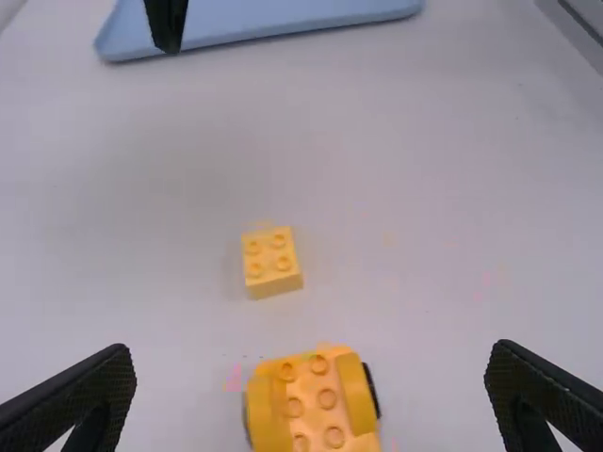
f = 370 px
Any idea how wide the yellow block is? Reply in plain English.
I'd say 0.032 m.
Give the depth of the yellow block relative to the camera. Reply in plain English.
The yellow block sits about 0.217 m away.
